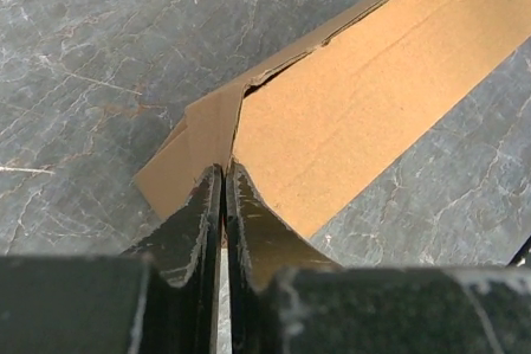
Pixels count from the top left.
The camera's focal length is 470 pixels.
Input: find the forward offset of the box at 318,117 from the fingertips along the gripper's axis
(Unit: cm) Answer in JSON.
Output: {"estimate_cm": 3.7}
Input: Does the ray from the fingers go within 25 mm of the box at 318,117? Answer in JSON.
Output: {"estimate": false}
